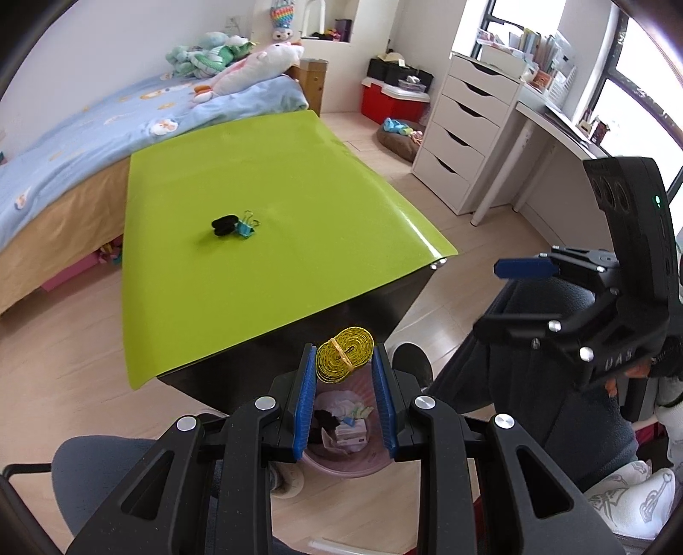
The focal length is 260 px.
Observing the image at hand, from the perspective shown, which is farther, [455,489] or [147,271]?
[147,271]

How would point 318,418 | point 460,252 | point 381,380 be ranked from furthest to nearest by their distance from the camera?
point 460,252 > point 318,418 > point 381,380

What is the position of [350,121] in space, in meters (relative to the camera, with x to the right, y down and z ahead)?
(0.041, -1.157, 1.545)

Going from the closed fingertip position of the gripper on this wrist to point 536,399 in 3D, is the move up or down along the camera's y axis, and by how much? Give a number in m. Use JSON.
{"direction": "down", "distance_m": 0.076}

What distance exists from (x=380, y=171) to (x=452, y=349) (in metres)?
0.899

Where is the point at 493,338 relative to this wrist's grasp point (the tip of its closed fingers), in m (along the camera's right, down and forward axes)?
(0.085, -0.007, 0.000)

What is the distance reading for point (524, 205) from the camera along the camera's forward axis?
1.218 m

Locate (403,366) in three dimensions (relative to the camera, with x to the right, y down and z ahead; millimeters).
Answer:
(146, 192, 627)

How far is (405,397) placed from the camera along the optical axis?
0.275 ft

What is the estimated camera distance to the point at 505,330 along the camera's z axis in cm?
12.3

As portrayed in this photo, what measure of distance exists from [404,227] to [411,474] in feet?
1.829

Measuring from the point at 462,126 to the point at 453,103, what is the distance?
113 mm

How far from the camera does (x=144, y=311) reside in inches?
9.49

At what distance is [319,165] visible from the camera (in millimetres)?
450

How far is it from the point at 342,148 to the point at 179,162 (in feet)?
1.147

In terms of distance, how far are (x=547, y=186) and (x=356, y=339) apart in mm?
1547

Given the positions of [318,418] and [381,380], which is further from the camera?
[318,418]

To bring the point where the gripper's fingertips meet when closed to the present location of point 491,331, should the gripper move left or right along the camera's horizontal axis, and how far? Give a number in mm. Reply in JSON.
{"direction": "right", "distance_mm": 83}

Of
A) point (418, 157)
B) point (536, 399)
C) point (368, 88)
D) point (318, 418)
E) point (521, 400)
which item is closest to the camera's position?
point (536, 399)

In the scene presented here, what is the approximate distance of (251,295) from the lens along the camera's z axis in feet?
0.911

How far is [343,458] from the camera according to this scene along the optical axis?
0.461 metres

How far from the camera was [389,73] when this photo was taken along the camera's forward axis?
50.96 inches

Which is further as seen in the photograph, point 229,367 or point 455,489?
point 229,367

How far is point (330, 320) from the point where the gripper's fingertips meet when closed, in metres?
0.190

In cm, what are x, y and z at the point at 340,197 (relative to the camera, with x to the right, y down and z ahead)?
(-0.7, -14.6, 40.1)

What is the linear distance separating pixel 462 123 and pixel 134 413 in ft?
4.874

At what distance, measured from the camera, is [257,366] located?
1.056 ft
